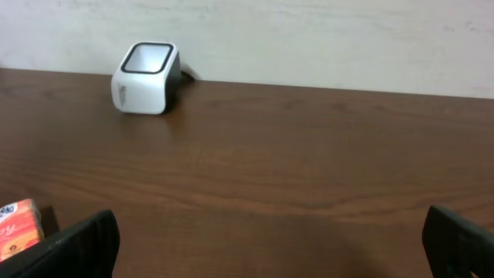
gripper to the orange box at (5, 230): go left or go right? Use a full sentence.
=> The side of the gripper that the orange box at (5, 230) is on is the left.
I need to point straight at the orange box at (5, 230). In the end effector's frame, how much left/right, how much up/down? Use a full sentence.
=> To center the orange box at (5, 230) on the tool axis, the gripper moves 22.1 centimetres to the left and 11.5 centimetres down.
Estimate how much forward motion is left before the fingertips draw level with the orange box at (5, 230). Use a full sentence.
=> To be level with the orange box at (5, 230), the gripper must still advance 12.1 centimetres.
